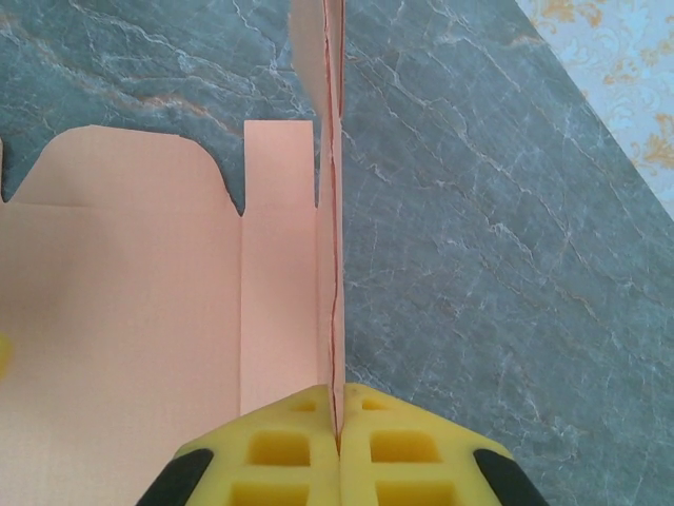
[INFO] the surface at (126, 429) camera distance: 17.8 cm.
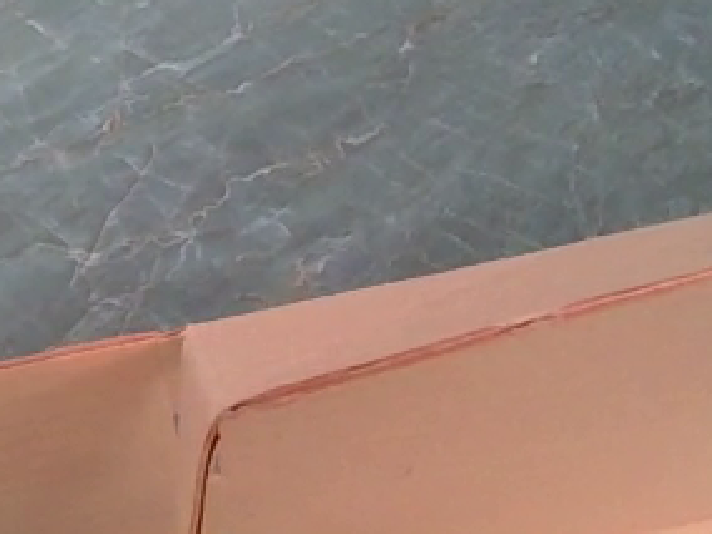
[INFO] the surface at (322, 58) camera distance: 31.4 cm.
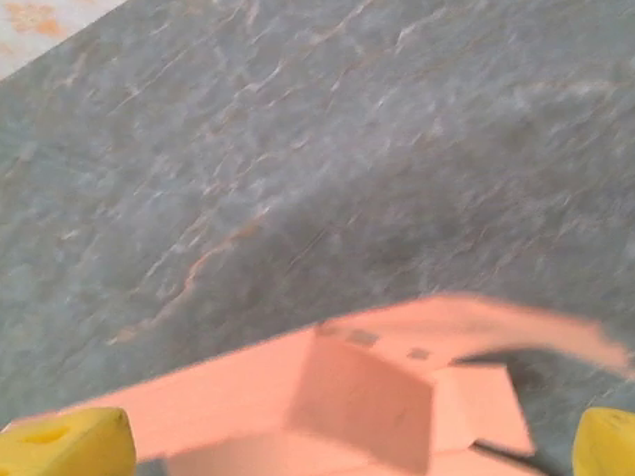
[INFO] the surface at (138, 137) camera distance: 46.4 cm.
